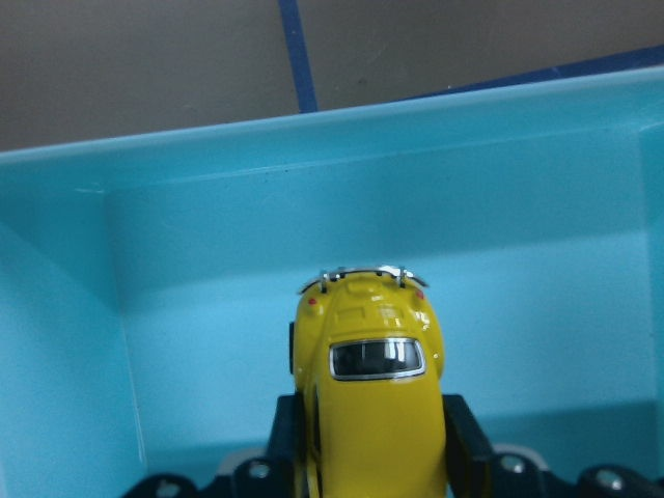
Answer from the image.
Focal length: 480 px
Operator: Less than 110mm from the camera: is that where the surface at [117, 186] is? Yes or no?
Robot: No
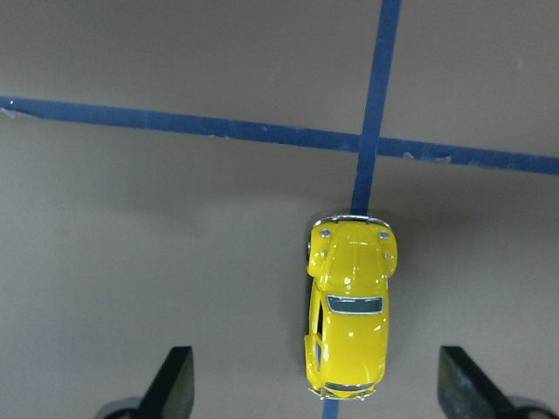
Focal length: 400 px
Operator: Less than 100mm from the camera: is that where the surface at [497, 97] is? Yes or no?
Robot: No
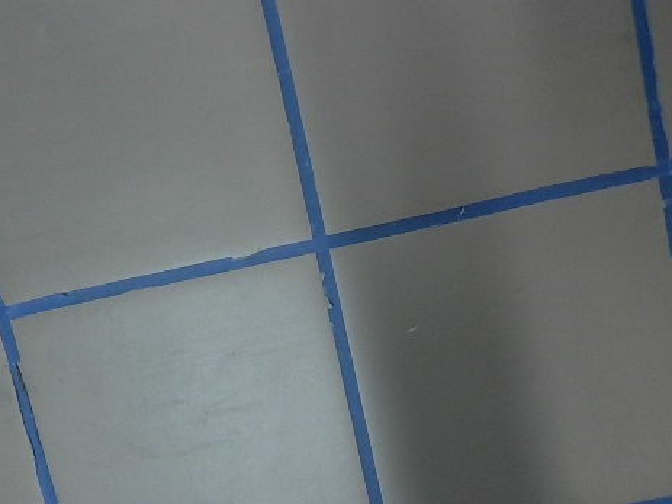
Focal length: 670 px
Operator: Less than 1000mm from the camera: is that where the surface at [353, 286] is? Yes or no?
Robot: Yes
